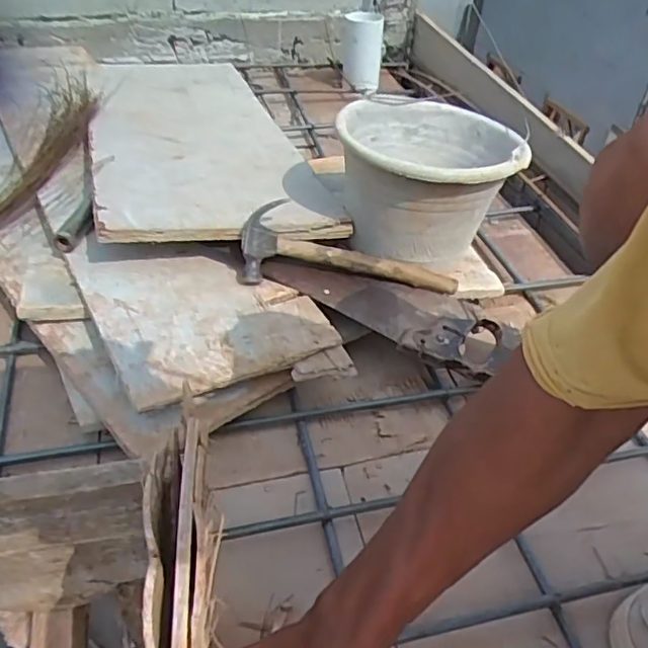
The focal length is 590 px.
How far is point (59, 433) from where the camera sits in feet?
2.007

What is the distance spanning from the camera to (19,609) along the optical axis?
54.9 centimetres

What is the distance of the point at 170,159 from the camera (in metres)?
0.832

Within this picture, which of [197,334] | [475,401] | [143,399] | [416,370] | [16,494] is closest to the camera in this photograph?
[475,401]

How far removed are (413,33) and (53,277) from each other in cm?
140.0

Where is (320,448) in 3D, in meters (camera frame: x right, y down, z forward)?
(-0.004, 0.132, 0.624)

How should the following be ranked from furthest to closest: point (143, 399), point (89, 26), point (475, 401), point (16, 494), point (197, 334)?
point (89, 26) > point (197, 334) > point (143, 399) > point (16, 494) > point (475, 401)

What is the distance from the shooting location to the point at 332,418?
648mm

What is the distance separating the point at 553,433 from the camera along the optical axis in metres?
0.303

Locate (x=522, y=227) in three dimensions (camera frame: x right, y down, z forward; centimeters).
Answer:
(34.4, -16.7, 101.2)

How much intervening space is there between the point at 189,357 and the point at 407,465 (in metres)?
0.252

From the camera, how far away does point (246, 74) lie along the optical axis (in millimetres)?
1504

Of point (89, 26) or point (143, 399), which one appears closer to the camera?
point (143, 399)

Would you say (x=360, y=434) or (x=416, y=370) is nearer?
(x=360, y=434)

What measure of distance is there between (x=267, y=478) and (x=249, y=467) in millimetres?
25

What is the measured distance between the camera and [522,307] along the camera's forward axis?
32.76 inches

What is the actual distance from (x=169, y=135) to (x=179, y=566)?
775 millimetres

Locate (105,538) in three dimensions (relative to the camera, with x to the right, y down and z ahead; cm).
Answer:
(-18.7, 18.3, 50.1)

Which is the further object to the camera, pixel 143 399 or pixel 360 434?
pixel 360 434

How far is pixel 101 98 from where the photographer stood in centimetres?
96.8

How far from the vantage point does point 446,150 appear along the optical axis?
33.16 inches

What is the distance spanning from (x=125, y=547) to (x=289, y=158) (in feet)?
1.979

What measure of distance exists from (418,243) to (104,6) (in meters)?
1.179
